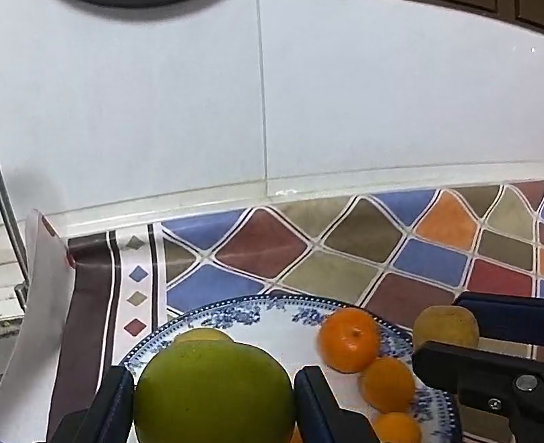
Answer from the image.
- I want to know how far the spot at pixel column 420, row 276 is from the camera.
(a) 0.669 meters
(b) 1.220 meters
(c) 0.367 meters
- c
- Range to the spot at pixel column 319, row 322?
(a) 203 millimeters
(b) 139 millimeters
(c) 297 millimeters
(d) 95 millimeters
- c
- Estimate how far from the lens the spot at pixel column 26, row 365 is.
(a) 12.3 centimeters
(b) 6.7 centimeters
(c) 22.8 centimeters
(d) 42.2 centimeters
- c
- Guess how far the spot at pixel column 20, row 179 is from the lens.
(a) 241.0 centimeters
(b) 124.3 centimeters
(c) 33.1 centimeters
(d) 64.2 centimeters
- c
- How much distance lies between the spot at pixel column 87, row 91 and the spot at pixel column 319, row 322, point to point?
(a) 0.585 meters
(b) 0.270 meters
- b
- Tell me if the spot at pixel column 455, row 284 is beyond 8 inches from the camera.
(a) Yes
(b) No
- a
